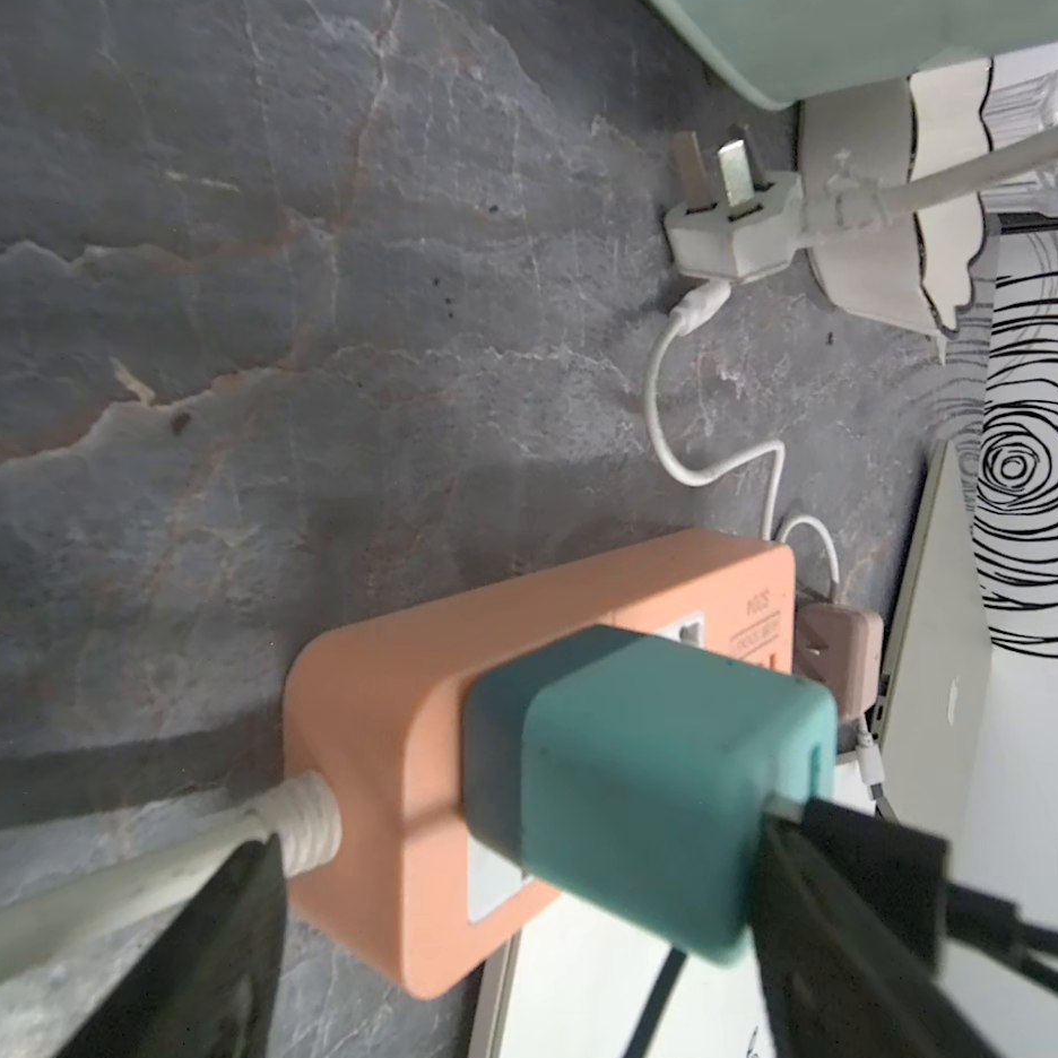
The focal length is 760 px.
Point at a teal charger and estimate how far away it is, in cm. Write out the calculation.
Pixel: (629, 740)
Edges: (475, 683), (761, 822)
Size in pixels = √((761 − 475)² + (822 − 683)²) = 318 px
Real size ≈ 4.4 cm
Distance = focal length × real size ÷ size in pixels = 760 × 4.4 ÷ 318 = 10.5 cm
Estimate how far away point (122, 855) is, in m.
0.111
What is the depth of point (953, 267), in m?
0.338
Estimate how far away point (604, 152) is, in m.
0.194
